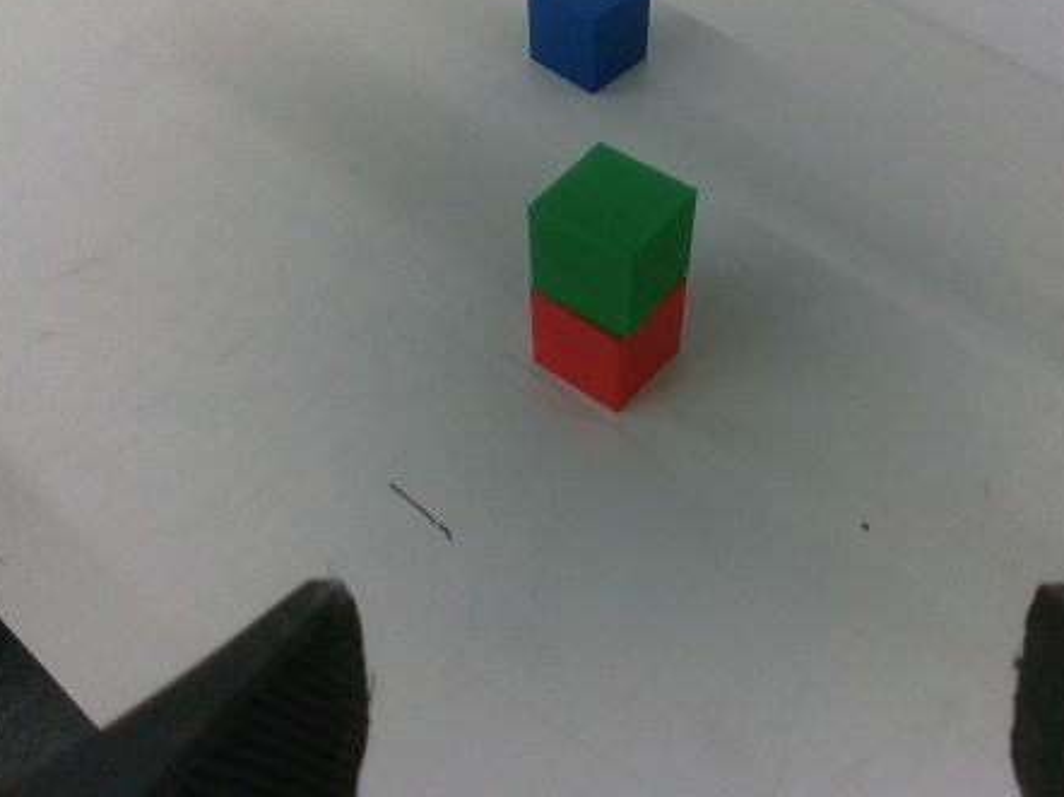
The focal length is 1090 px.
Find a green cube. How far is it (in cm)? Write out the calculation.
Position in the image: (615, 215)
Edge pixels: (573, 308), (646, 164)
Size in the image = sqrt((646 - 573)^2 + (308 - 164)^2) = 161 px
Actual size ≈ 6.6 cm
Depth = focal length * actual size / size in the image = 1090 * 6.6 / 161 = 44.7 cm
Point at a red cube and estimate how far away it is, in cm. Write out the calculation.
Position in the image: (607, 364)
Edge pixels: (536, 352), (680, 343)
Size in the image = sqrt((680 - 536)^2 + (352 - 343)^2) = 144 px
Actual size ≈ 6.8 cm
Depth = focal length * actual size / size in the image = 1090 * 6.8 / 144 = 51.5 cm
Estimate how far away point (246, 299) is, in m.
0.533
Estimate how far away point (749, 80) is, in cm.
67.0
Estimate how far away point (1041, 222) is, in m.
0.609
